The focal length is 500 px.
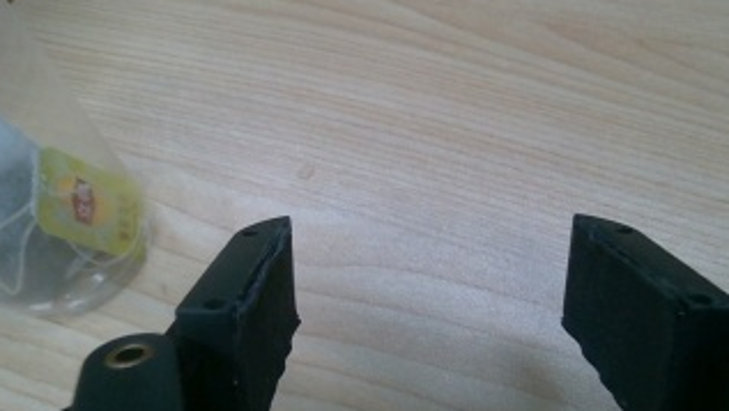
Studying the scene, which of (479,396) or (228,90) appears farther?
(228,90)

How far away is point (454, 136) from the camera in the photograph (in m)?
0.158

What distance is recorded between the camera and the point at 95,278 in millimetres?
137

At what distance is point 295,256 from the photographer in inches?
5.63

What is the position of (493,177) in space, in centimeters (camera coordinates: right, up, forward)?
(3.9, 0.8, 14.9)

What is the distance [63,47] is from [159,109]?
61 millimetres

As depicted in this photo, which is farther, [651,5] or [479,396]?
[651,5]

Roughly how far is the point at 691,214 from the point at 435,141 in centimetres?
7.6

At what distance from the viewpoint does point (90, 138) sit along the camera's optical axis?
0.156 m

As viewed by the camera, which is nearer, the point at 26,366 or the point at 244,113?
the point at 26,366

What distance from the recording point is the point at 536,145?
153mm

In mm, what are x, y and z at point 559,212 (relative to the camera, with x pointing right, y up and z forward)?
(56, -2, 140)

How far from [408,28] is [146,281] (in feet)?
0.411

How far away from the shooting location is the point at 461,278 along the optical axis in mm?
133

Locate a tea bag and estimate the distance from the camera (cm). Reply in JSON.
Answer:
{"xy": [10, 221], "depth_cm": 12.0}

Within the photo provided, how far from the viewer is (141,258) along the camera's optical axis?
0.482 ft

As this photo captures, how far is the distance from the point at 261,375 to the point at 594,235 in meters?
0.061

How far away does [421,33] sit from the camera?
185 mm
